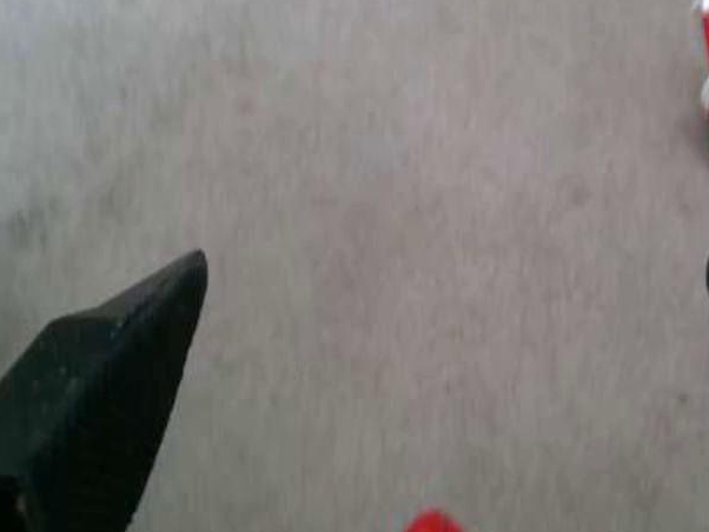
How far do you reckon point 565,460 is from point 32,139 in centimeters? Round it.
33 centimetres
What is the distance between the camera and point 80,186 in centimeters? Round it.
34 centimetres
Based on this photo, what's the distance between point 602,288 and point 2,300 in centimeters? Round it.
32 centimetres
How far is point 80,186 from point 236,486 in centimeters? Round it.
16 centimetres
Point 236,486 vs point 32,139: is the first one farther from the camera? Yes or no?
no
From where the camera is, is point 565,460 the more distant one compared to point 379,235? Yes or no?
no
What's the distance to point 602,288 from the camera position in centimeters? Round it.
32 centimetres
